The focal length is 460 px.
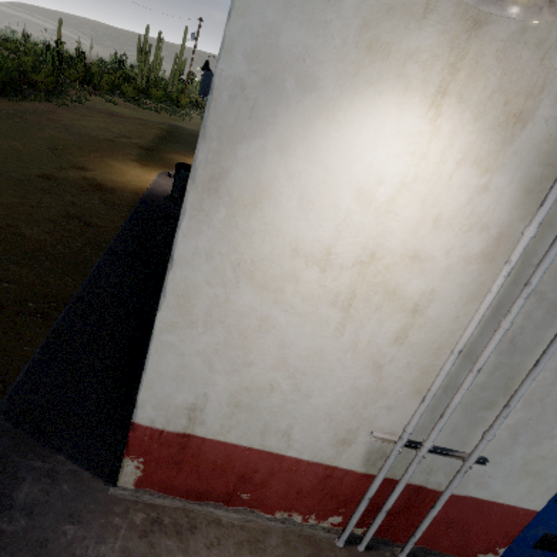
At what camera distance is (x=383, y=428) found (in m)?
3.71

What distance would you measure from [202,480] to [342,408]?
137cm

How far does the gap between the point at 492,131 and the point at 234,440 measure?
275cm

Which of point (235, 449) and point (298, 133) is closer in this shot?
point (298, 133)

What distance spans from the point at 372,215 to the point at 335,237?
0.25 metres

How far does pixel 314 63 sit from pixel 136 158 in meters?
14.8

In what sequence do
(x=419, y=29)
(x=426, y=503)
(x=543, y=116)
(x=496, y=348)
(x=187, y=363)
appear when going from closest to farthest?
(x=419, y=29)
(x=543, y=116)
(x=187, y=363)
(x=496, y=348)
(x=426, y=503)

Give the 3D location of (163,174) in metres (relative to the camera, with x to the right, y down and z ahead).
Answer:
(-3.91, -3.45, 15.11)

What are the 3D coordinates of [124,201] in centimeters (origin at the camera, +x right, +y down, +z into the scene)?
(-395, -195, 1133)

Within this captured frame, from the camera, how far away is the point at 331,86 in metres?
2.68

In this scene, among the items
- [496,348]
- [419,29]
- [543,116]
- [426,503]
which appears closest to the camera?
[419,29]

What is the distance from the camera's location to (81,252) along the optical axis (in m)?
7.82

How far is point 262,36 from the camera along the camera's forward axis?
2541 millimetres

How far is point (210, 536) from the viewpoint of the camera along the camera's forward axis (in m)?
3.63

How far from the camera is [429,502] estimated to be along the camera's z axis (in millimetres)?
4093

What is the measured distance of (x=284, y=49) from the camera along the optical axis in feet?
8.46

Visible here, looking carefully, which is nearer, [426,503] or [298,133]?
[298,133]

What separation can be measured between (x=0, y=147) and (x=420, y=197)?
519 inches

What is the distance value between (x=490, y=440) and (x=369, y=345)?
1.25 meters

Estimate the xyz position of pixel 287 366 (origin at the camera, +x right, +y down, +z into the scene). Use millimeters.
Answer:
(49, 661, 3386)

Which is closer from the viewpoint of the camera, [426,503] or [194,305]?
[194,305]

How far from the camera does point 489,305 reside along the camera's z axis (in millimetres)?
3203

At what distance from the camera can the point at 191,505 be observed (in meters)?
3.84
